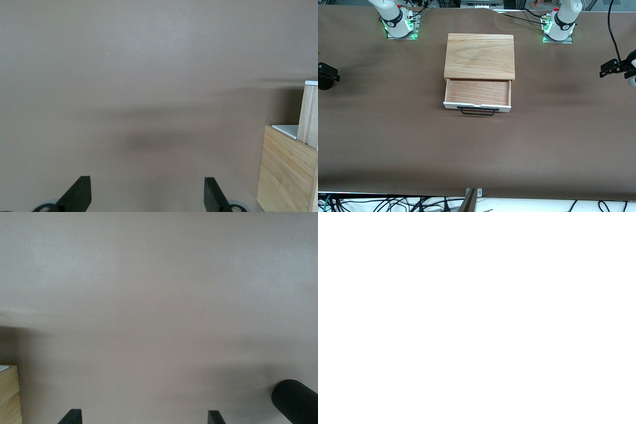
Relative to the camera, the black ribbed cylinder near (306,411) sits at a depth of 0.45 metres.
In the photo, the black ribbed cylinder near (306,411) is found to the right of the gripper.
